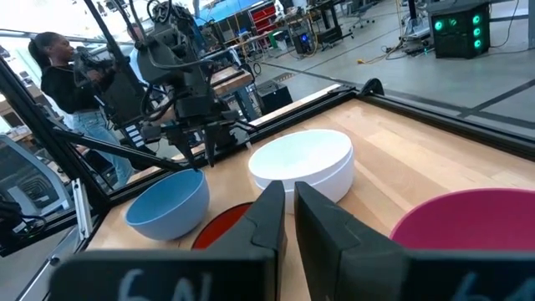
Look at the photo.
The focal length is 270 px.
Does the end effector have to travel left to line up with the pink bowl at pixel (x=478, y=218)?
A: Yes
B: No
B
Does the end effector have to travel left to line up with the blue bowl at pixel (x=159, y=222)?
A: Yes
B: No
A
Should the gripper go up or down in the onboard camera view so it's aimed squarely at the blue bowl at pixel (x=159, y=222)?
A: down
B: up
A
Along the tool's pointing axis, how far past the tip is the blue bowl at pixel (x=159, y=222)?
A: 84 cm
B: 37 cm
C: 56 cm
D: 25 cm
D
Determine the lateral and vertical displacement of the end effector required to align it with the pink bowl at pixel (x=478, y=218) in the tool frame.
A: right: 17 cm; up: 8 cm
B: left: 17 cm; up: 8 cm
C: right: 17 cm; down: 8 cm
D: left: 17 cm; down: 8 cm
C
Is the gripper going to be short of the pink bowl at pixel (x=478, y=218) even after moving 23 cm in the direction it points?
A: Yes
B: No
B
